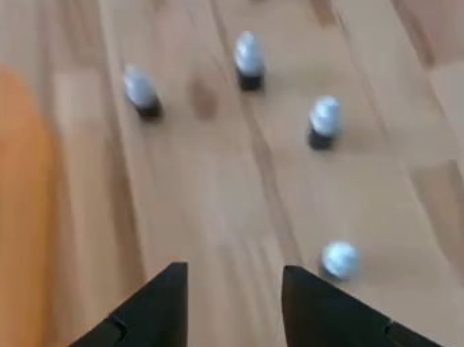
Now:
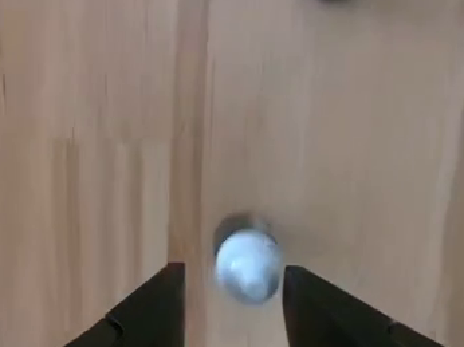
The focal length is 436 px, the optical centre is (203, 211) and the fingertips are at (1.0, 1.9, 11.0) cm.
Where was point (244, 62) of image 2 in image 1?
[297, 188]
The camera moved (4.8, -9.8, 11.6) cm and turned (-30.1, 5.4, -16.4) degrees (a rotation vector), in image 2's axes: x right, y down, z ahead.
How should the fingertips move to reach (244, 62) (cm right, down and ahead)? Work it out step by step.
In image 1: (297, 188)
Lens distortion: small
Corrected for the turn = (297, 188) rotated by (30.1, -5.4, 16.4) degrees = (306, -38)
Disparity in y = -38 − 62 = -100 px
Pixels from centre = -38 − 211 = -249 px
Depth = (focal length × move down − pixels from centre × move ahead) / disparity = (436 × (-9.8) − (-249) × 11.6) / (-100) = (-4272.8 − (-2888.4)) / (-100) = -1384.4 / (-100) = 13.8 cm
Right of the camera = (x − centre x) × depth / focal length = (244 − 203) × 13.8 / 436 = 1.3 cm
Down from the camera = (y − centre y) × depth / focal length = (62 − 211) × 13.8 / 436 = -4.7 cm
Offset = (right, down, depth) − fingertips = (1.3, -4.7, 13.8) − (1.0, 1.9, 11.0) = (0.3, -6.6, 2.8) cm
Would the fingertips close on that exact spot? no
